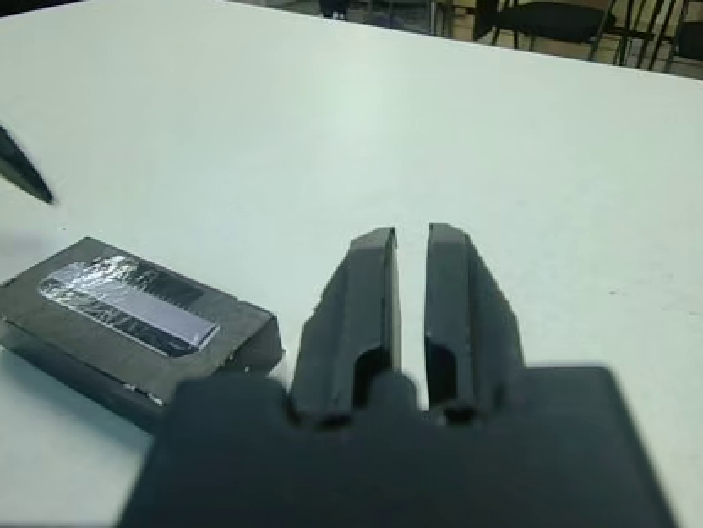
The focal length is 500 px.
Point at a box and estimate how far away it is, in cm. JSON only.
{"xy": [119, 327], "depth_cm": 20.0}
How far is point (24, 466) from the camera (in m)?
0.175
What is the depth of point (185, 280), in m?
0.222
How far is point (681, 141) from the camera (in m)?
0.414
